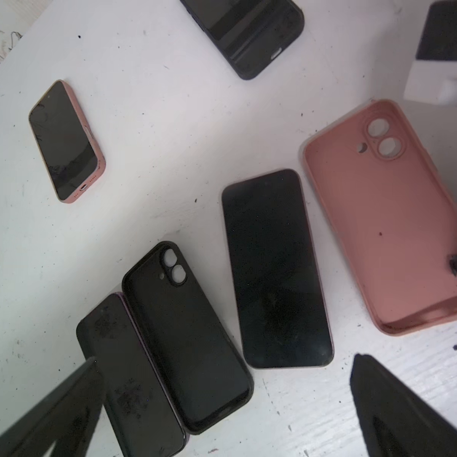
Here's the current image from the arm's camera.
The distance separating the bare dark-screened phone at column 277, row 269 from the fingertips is one hundred twenty-five millimetres.
